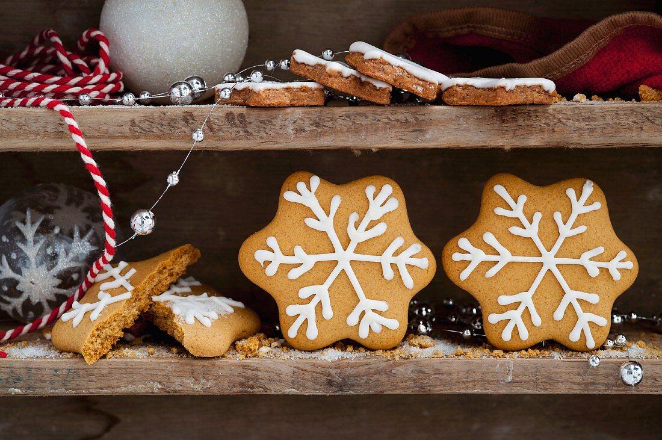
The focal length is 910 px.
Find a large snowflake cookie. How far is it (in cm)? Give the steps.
Pixel: (541, 262)
Edges: (479, 215), (610, 314)
Span in the image = √((610 - 479)² + (314 - 215)²) = 164 px
Actual span ≈ 7.2 cm
Depth = focal length · actual span / span in the image = 910 · 7.2 / 164 = 40.0 cm
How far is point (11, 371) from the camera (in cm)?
38.2
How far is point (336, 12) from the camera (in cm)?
46.8
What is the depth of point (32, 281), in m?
0.405
